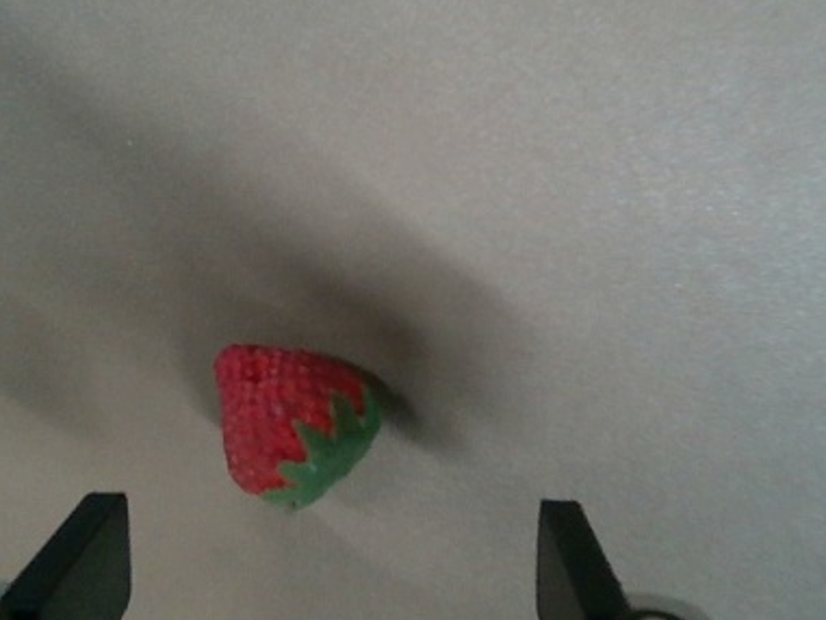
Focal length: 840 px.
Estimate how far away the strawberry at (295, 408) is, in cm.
16.7
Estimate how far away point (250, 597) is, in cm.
19.8
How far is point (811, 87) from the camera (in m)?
0.166
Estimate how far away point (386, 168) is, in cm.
17.3
